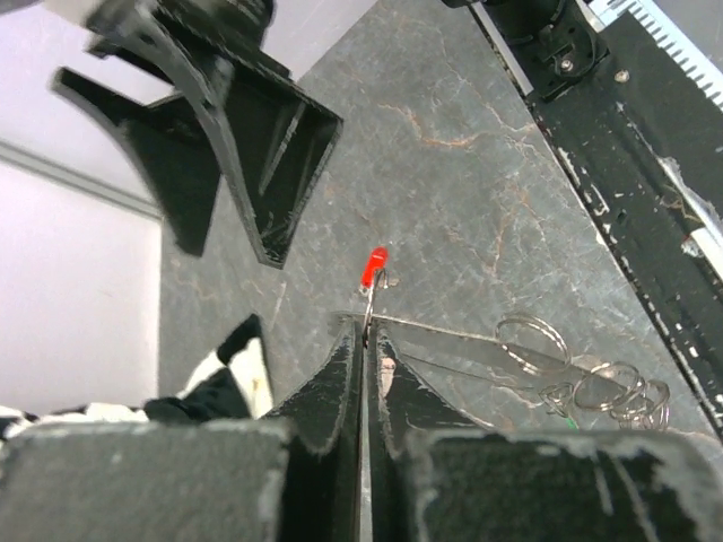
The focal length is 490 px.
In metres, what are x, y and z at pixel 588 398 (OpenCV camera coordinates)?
(0.172, 0.096, 0.365)

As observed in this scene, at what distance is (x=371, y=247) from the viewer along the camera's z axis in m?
0.57

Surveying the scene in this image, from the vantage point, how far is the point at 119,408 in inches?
22.02

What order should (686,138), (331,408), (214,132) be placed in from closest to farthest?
(331,408) → (214,132) → (686,138)

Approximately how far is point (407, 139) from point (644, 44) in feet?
0.85

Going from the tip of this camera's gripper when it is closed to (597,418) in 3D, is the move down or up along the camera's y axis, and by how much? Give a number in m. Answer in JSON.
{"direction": "down", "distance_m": 0.091}

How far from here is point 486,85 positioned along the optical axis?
0.52m

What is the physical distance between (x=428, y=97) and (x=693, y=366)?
0.40m

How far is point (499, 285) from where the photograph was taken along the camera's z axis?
0.44 meters

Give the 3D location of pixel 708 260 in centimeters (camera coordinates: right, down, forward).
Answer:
(24.5, -0.8, 33.6)

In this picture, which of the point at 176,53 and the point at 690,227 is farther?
the point at 690,227

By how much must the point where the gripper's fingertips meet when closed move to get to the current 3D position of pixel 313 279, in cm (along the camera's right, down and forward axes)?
(-6.2, -0.8, 47.3)

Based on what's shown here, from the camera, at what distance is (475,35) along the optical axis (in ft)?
1.83

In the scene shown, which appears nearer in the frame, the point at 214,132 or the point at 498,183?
the point at 214,132

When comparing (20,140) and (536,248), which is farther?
(20,140)

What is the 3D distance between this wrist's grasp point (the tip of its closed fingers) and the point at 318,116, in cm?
12.9

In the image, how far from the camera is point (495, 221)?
0.47 metres

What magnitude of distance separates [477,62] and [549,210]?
0.710 feet

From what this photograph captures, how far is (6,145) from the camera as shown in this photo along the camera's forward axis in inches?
33.07

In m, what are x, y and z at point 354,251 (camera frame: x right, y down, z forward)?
(-0.008, -0.024, 0.588)

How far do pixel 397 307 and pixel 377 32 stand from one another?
41.8 cm

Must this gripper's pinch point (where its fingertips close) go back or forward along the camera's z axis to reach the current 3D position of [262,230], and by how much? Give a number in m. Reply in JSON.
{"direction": "forward", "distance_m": 0.083}

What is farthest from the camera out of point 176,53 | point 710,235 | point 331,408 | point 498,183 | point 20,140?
point 20,140

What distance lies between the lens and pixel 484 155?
49.9cm

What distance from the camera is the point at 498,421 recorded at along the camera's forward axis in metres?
0.41

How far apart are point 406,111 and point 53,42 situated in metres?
0.54

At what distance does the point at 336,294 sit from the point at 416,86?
0.28 m
